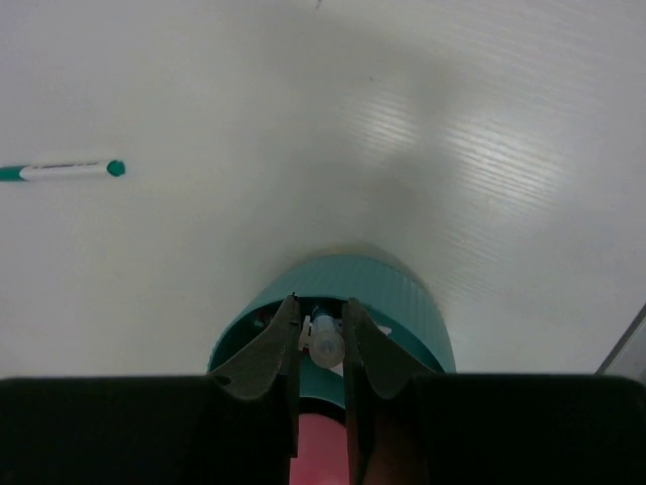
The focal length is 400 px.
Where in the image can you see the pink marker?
[318, 450]

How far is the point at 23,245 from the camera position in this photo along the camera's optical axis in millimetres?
357

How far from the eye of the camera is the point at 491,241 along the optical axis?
0.27m

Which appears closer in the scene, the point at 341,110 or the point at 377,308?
the point at 377,308

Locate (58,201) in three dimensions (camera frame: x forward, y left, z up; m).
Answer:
(0.335, 0.232, 0.039)

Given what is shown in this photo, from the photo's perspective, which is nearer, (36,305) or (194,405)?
(194,405)

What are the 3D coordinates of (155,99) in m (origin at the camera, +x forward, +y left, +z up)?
(0.291, 0.129, 0.109)

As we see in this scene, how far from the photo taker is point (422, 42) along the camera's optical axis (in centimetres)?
24.5

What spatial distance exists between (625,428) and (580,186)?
0.26 m

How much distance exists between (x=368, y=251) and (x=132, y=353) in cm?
24.4

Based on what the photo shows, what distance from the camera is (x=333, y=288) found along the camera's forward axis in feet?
0.69

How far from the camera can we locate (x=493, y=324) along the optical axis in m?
0.29

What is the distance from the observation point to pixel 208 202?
0.31 m

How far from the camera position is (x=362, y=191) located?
0.915 ft

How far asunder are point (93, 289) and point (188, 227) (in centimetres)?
12.0

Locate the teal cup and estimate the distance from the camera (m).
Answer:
[403, 303], 0.226 m

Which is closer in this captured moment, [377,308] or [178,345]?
[377,308]

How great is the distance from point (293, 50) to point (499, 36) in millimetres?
128

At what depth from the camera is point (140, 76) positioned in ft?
0.95

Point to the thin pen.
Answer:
(326, 349)
